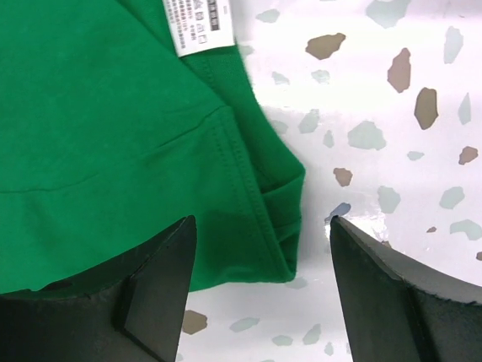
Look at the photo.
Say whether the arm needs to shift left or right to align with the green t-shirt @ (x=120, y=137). Left.
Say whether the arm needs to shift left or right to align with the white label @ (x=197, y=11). Left.
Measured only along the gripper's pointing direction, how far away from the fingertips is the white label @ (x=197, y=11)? 7.6 cm.
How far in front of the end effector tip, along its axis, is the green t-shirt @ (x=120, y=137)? 3.8 cm.
